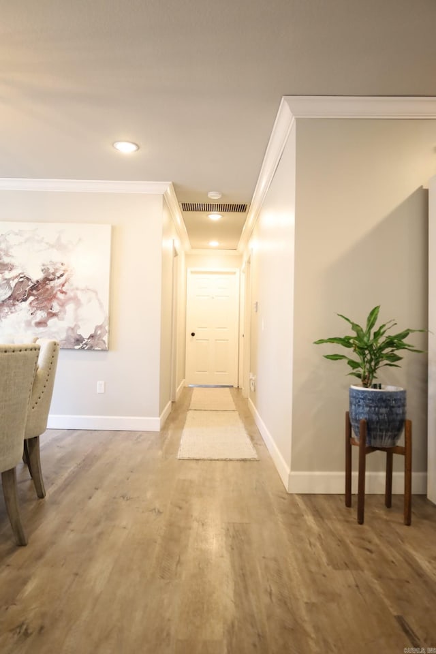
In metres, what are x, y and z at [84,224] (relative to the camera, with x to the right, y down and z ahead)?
(-1.27, -0.97, 3.77)

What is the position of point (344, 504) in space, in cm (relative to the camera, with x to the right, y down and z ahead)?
(71, 100, 224)

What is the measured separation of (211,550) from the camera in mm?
1750

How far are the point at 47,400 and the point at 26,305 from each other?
169cm

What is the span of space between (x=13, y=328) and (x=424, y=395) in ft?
11.3

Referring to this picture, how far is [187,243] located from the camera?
6.23m

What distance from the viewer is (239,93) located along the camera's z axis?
2.33 meters

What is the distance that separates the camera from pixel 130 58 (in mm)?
2047

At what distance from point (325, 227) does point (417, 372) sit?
40.9 inches

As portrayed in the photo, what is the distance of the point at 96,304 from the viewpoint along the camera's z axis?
12.3 ft

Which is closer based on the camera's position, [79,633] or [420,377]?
[79,633]

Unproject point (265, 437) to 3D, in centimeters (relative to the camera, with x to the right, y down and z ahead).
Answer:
(41, 96, 347)

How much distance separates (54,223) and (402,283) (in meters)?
3.09

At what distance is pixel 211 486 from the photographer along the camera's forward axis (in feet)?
8.09

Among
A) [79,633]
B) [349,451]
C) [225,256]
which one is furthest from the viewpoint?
[225,256]

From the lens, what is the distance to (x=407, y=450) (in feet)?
6.57

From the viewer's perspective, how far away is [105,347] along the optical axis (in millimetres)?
3756

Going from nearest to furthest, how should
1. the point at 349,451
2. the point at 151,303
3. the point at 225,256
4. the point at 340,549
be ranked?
the point at 340,549 < the point at 349,451 < the point at 151,303 < the point at 225,256

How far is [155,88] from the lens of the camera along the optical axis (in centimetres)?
230

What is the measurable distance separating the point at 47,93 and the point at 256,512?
2.70 metres

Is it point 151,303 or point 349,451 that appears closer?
point 349,451

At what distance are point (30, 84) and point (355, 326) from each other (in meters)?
2.29

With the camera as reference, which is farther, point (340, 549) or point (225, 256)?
point (225, 256)
